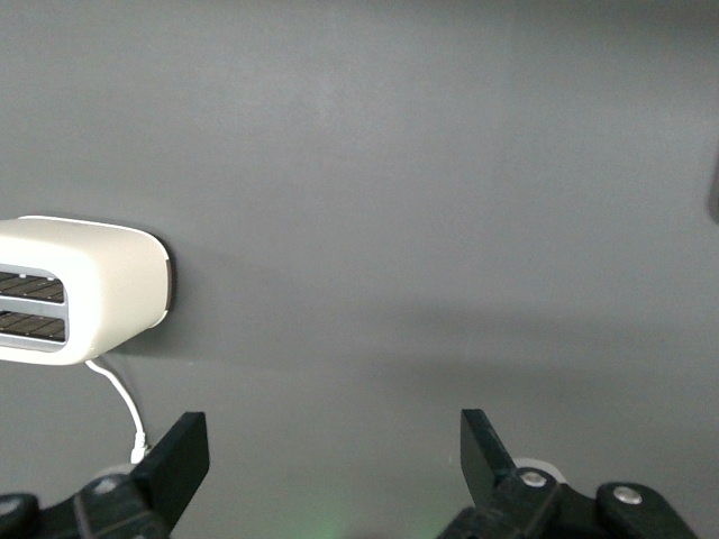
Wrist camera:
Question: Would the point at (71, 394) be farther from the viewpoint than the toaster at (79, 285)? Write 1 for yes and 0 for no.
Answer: 1

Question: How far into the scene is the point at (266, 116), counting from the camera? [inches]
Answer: Roughly 21 inches from the viewpoint.

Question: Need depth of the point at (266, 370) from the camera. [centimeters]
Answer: The depth is 61 centimeters.

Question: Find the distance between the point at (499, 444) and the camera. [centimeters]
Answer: About 12 centimeters from the camera.

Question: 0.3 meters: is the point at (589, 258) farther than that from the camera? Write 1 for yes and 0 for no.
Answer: 1

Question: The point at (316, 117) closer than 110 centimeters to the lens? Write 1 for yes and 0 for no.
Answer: 1

